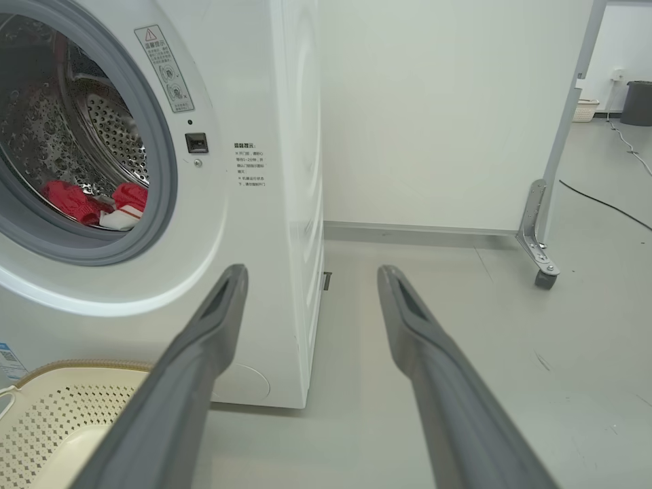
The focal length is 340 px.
### Which lies at the greater depth: the spot at pixel [238, 99] or the spot at pixel [261, 341]?
A) the spot at pixel [238, 99]
B) the spot at pixel [261, 341]
B

### Calculate the distance from the spot at pixel [494, 222] to the spot at pixel [358, 212].
A) 24.2 in
B) 14.4 in
B

### i need the depth for the spot at pixel [191, 245]
A) 32.3 in
B) 7.3 in
C) 15.4 in
D) 67.9 in
C

